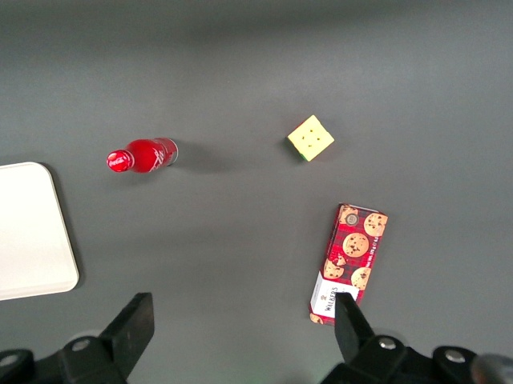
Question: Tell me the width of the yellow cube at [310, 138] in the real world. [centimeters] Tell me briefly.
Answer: Best guess: 5.5 cm.

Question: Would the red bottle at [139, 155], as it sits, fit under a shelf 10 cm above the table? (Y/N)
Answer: N

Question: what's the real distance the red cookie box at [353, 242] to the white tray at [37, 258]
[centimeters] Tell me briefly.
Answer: It's about 62.5 cm.

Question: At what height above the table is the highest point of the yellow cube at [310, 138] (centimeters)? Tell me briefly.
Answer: It reaches 5.7 cm.

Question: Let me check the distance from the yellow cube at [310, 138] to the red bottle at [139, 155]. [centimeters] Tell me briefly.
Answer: ~26.9 cm

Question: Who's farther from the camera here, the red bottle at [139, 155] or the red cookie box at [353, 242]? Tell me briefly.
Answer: The red cookie box is further away.

